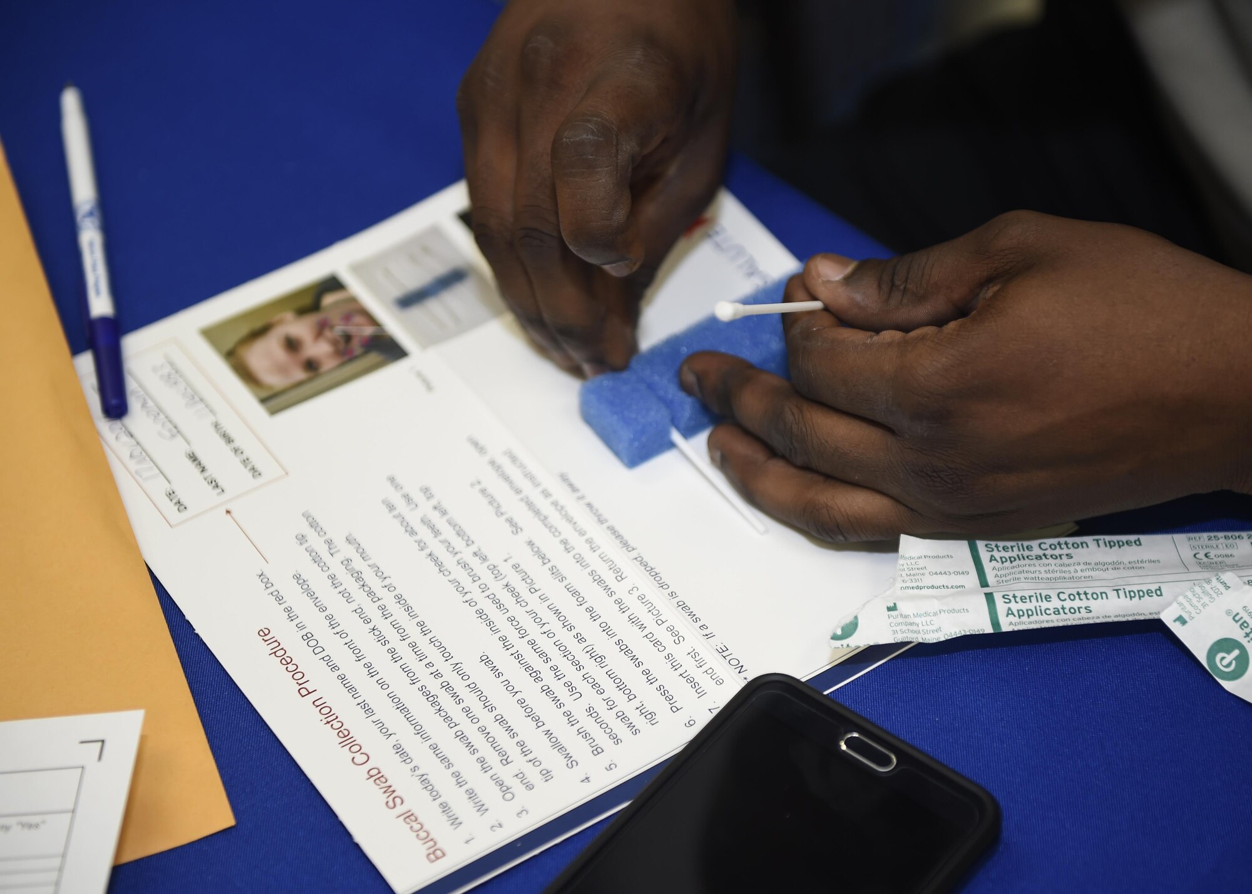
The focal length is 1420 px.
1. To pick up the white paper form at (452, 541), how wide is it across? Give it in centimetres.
23.3 cm
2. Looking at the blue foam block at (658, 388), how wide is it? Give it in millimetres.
35 mm
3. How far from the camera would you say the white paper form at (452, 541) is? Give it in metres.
0.478 m
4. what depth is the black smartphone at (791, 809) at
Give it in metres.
0.406 m
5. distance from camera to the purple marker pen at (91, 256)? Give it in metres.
0.553 m
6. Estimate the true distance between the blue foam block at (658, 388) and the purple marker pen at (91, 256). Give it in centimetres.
23.0 cm
